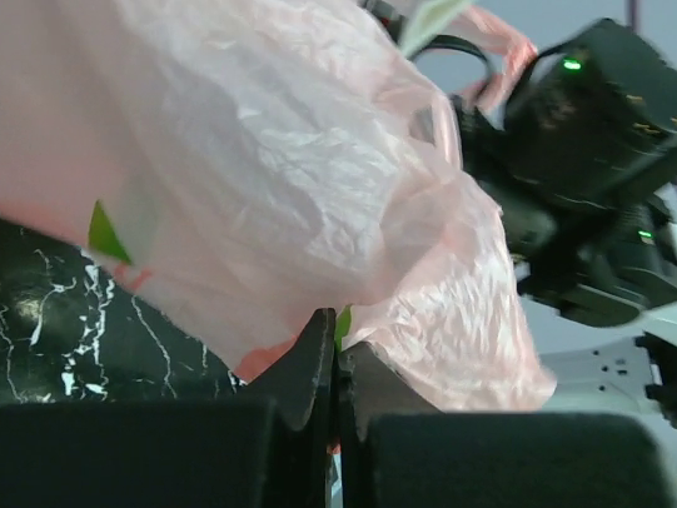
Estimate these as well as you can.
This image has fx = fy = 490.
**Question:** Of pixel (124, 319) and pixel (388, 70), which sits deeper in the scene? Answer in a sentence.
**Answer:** Pixel (124, 319) is further.

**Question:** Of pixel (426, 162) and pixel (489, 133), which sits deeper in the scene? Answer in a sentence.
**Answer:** Pixel (489, 133) is further.

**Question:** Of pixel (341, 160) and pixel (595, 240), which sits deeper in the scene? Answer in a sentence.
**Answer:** Pixel (595, 240) is further.

